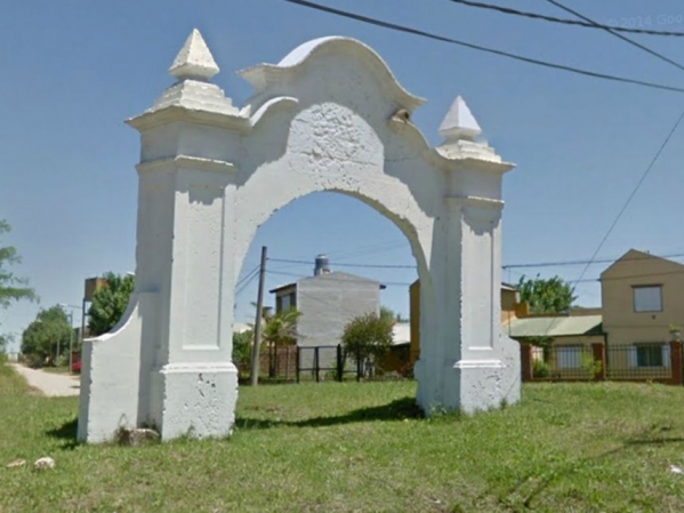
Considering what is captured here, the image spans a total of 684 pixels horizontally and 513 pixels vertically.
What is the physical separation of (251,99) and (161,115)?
1277mm

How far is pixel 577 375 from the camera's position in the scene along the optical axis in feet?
93.7

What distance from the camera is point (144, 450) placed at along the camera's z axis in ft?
30.2

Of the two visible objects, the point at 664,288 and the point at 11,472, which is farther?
the point at 664,288

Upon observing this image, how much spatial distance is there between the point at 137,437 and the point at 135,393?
1.78ft

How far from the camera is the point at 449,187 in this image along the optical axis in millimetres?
13008

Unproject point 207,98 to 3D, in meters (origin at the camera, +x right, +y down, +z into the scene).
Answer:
(-1.61, -1.88, 10.44)

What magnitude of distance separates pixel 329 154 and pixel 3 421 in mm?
5994

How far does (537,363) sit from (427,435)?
65.7 ft

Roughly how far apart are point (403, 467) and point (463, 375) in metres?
3.66

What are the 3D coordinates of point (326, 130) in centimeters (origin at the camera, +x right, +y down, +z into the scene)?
(-21, -166, 1159)

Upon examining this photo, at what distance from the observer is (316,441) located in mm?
10330

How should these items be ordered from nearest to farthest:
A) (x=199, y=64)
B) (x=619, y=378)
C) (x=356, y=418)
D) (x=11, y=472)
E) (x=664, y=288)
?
(x=11, y=472) < (x=199, y=64) < (x=356, y=418) < (x=619, y=378) < (x=664, y=288)

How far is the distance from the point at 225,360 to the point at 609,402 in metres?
6.87

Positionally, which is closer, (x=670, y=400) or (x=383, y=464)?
(x=383, y=464)

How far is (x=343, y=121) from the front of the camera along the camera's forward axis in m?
11.8

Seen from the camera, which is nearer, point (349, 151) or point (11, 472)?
point (11, 472)

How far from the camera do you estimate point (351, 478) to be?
338 inches

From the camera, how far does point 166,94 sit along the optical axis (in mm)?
10635

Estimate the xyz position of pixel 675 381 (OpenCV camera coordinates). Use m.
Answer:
(9.70, 3.62, 25.44)

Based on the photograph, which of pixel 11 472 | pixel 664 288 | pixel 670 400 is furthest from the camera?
pixel 664 288

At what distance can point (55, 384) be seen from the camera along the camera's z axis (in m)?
42.2

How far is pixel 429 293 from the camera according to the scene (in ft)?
42.0
